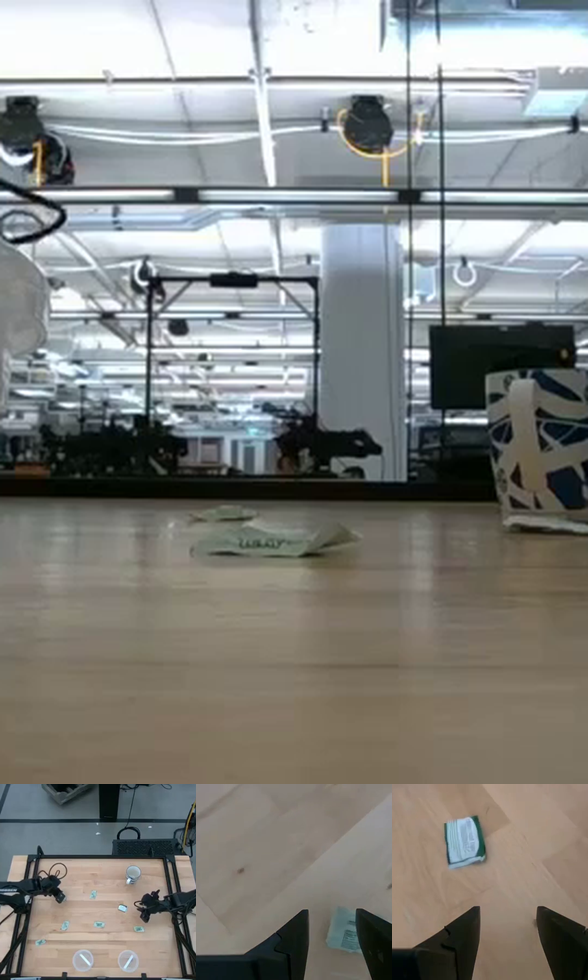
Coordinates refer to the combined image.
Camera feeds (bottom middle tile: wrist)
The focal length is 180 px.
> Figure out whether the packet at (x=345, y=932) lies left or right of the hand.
Right
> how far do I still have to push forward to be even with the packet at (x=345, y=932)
10 millimetres
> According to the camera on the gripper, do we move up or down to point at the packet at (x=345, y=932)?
Down
